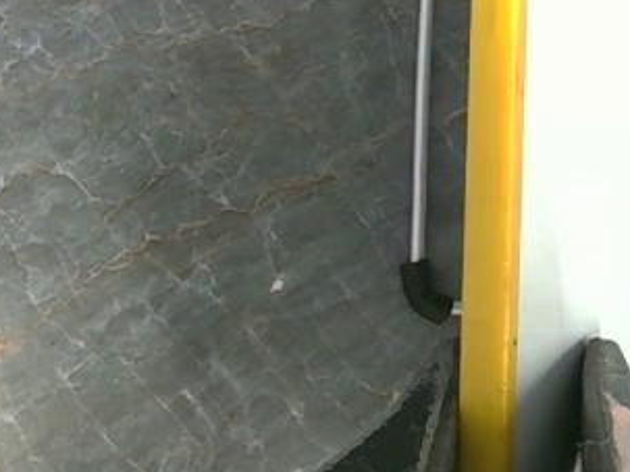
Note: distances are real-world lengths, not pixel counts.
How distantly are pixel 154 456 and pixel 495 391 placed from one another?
0.21 metres

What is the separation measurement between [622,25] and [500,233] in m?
0.06

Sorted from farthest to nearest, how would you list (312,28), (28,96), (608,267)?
(312,28)
(28,96)
(608,267)

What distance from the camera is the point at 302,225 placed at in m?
0.32

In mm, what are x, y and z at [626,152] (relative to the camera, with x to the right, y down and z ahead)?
(54, -15, 149)

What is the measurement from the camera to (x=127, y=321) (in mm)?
302

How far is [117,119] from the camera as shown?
0.30m

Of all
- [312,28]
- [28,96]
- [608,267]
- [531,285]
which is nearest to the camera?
[531,285]

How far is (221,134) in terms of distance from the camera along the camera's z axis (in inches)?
12.18

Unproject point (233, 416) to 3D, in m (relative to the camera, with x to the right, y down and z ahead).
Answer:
(-0.025, 0.059, 0.308)

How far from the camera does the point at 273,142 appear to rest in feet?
1.03

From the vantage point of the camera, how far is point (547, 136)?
0.12 metres

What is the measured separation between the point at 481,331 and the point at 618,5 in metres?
0.07

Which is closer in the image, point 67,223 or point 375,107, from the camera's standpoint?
point 67,223

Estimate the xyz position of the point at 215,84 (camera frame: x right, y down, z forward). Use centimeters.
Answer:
(-3.0, -4.9, 30.9)

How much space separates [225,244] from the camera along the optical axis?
309mm

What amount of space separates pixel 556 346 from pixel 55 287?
208 mm

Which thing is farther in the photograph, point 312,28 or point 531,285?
point 312,28

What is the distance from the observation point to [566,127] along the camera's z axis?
123mm

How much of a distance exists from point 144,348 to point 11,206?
0.188ft

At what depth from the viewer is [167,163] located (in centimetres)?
30.5

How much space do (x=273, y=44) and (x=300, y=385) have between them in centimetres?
11.5
